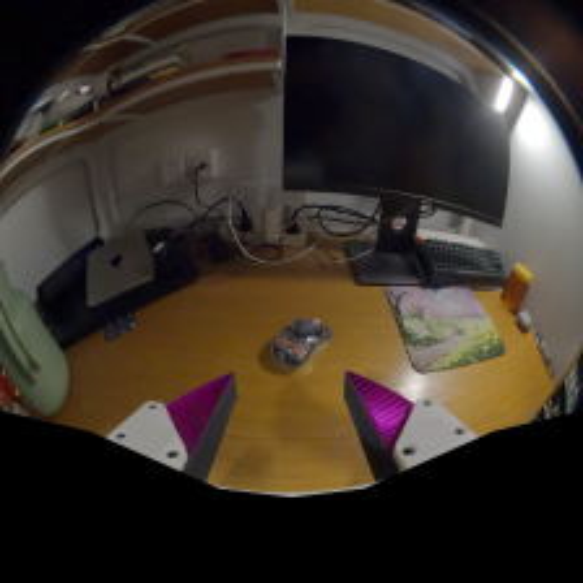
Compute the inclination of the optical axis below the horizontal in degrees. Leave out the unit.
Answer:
39
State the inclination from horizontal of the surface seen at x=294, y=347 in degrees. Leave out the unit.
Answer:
12
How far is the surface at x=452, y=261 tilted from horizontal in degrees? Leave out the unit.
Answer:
14
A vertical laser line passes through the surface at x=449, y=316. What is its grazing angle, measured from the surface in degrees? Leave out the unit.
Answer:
89
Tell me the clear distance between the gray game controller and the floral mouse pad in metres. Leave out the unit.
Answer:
0.132
